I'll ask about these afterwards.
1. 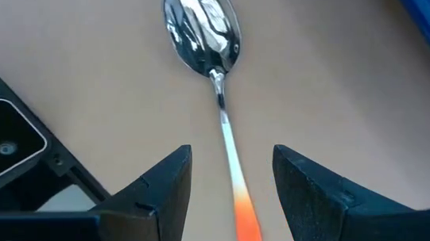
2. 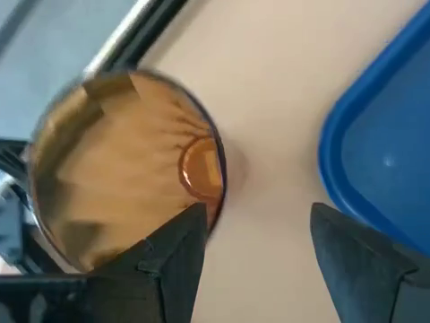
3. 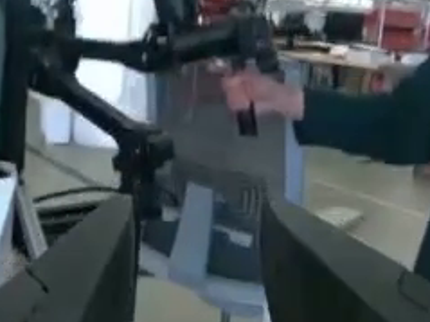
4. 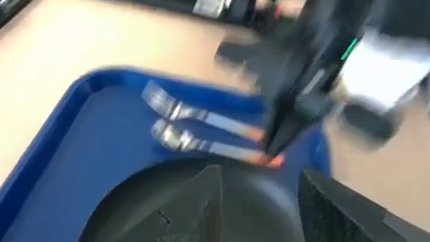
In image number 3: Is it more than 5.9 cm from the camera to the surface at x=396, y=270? Yes
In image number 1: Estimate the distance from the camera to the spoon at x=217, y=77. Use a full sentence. The camera sees the spoon at x=217, y=77 at a depth of 15.1 cm.
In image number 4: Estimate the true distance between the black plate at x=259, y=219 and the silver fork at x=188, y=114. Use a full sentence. The real-world distance between the black plate at x=259, y=219 and the silver fork at x=188, y=114 is approximately 21.4 cm.
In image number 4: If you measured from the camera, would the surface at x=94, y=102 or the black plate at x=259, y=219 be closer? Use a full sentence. Checking the surface at x=94, y=102 against the black plate at x=259, y=219, the one with less depth is the black plate at x=259, y=219.
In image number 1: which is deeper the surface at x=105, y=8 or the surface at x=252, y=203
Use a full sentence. Comparing how far the surface at x=105, y=8 and the surface at x=252, y=203 are from the camera, the farther is the surface at x=252, y=203.
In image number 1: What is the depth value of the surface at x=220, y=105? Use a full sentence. The surface at x=220, y=105 sits 16.0 cm from the camera.
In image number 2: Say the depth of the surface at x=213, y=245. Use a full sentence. Judging by eye, the surface at x=213, y=245 is 27.1 cm from the camera.
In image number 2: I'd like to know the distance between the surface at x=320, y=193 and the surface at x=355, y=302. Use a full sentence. The distance from the surface at x=320, y=193 to the surface at x=355, y=302 is 18.5 cm.
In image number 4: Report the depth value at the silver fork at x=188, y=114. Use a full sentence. The range from the camera to the silver fork at x=188, y=114 is 55.0 cm.
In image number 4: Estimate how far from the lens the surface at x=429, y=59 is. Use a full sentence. The estimated depth of the surface at x=429, y=59 from the camera is 55.5 cm.
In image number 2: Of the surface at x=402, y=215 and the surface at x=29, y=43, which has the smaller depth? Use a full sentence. Of the two, the surface at x=402, y=215 and the surface at x=29, y=43, the one nearest the camera is the surface at x=402, y=215.
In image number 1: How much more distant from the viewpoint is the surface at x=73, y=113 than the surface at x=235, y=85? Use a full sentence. The surface at x=73, y=113 is more remote from the camera than the surface at x=235, y=85 by 3.1 cm.
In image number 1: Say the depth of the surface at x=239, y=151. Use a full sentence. Looking through the camera, the surface at x=239, y=151 is about 17.4 cm away.
